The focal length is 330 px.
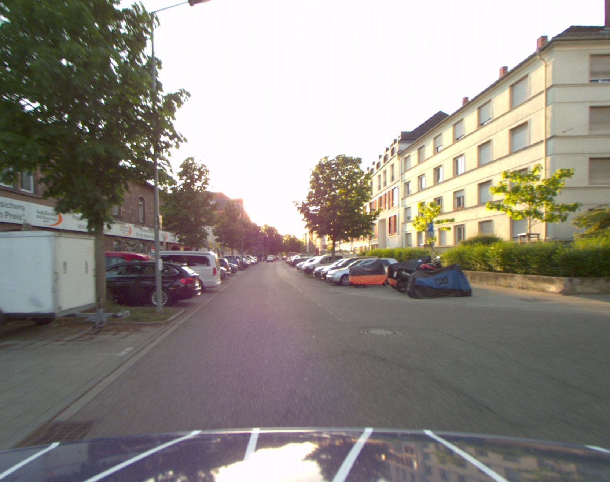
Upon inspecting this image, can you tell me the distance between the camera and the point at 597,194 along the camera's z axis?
22713 millimetres

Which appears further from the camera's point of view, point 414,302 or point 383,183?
point 383,183

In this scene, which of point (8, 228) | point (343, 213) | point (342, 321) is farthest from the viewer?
point (343, 213)

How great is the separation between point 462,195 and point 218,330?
2924 cm

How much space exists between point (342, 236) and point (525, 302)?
1309 centimetres

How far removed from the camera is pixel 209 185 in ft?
68.4

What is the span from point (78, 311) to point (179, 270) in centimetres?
430

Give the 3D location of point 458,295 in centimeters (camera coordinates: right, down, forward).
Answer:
(535, 202, 1289)

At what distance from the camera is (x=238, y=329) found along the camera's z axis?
7.46 m

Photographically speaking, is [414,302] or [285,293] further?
[285,293]

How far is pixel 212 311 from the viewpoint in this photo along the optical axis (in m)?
10.3

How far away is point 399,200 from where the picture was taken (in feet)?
146

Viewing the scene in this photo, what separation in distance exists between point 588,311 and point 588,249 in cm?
348

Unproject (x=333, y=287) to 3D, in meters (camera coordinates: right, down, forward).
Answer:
(1.34, 2.58, 18.51)

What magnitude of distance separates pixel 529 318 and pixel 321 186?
16.6 m

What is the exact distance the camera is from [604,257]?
42.0ft

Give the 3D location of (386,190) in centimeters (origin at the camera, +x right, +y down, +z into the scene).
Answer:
(1084, -691, 4990)

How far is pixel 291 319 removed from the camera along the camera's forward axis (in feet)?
28.3

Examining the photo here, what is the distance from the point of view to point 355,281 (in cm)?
1694

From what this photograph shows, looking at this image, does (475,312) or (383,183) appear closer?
(475,312)

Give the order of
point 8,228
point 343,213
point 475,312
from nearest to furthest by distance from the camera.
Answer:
point 475,312 < point 8,228 < point 343,213

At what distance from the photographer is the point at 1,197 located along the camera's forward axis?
11952 millimetres

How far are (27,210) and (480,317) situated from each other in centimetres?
1746
